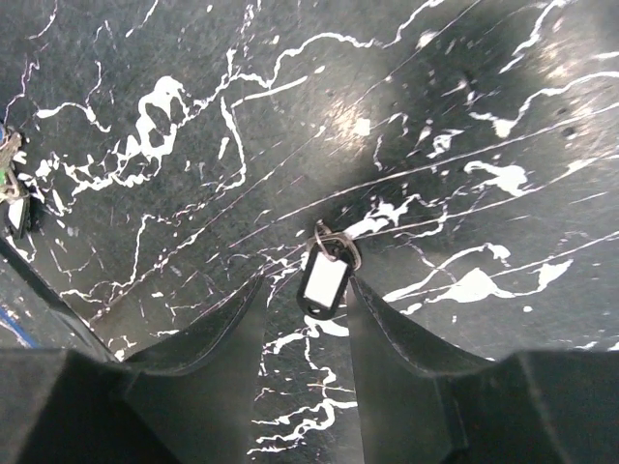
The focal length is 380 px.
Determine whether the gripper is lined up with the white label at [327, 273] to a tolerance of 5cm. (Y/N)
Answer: Y
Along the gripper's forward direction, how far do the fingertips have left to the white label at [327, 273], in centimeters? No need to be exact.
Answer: 2cm
